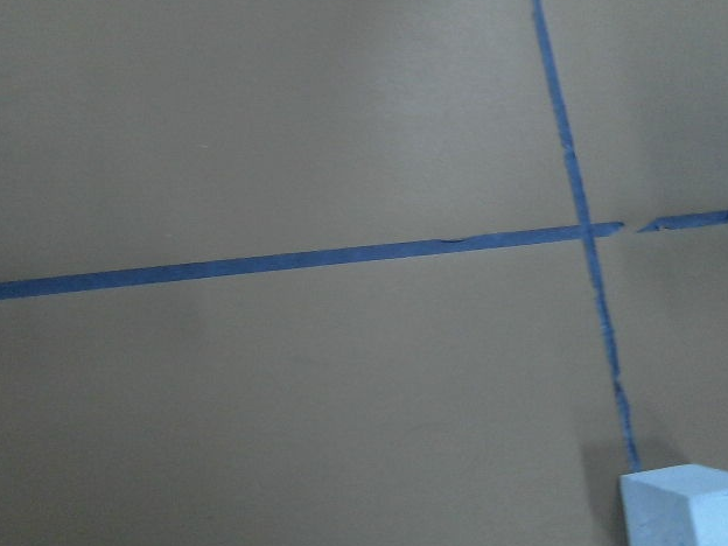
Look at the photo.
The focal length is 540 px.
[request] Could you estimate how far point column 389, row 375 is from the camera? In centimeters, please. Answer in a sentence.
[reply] From the lens, point column 389, row 375 is about 35 cm away.
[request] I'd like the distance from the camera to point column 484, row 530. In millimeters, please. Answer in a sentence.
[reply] The camera is separated from point column 484, row 530 by 344 mm.
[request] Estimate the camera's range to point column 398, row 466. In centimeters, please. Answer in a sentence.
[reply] Measured from the camera, point column 398, row 466 is 34 cm away.
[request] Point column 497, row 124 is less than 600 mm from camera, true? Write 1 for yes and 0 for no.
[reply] 1
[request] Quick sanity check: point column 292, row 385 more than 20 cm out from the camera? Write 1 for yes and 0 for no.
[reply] 1
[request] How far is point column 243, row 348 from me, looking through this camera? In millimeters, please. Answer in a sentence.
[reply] The distance between the lens and point column 243, row 348 is 334 mm.
